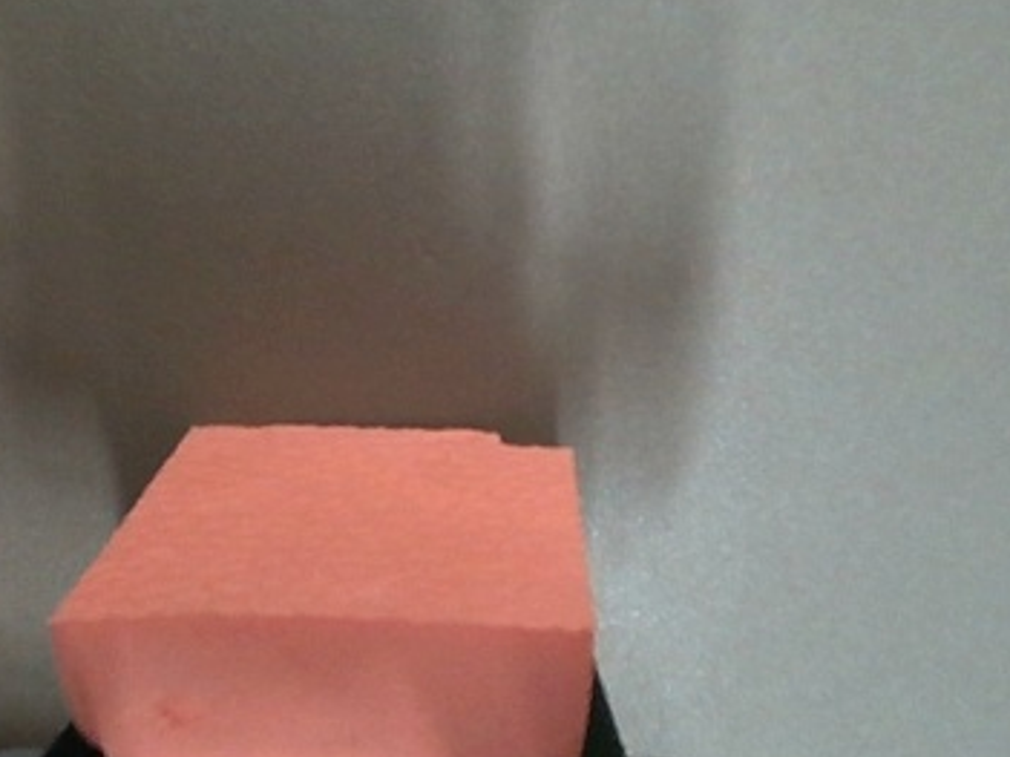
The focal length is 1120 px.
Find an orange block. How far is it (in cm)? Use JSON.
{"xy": [326, 637], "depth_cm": 11.1}
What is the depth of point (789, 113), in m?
0.16
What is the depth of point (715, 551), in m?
0.18
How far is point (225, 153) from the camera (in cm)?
16.3
